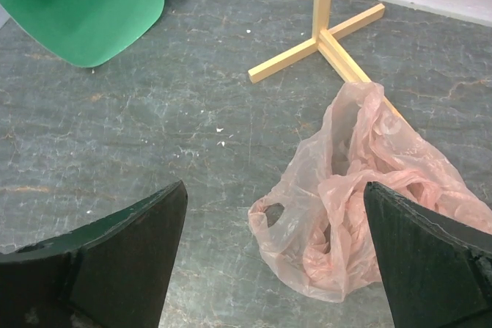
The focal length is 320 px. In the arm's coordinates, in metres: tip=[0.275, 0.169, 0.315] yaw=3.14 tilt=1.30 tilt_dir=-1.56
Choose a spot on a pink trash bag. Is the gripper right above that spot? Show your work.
Pink trash bag: pixel (366, 147)
Spot straight below the gripper: (288, 250)
Error right in the image ≈ 0.107 m
Error up in the image ≈ 0.133 m
Image right, in the arm's axes = (cos(yaw), sin(yaw)) = (cos(3.14), sin(3.14)) = (-1.000, 0.002)
Image up, in the arm's axes = (-sin(yaw), cos(yaw)) = (-0.002, -1.000)
Move = error right × image right + error up × image up = 0.107 × (-1.000, 0.002) + 0.133 × (-0.002, -1.000) = (-0.107, -0.133) m
New position = tip + move = (0.275, 0.169) + (-0.107, -0.133) = (0.168, 0.036) m
Distance to move = √((-0.107)² + (-0.133)²) = 0.171 m
Lined up (within 0.02 m)? 0.171 ≥ 0.02, so no
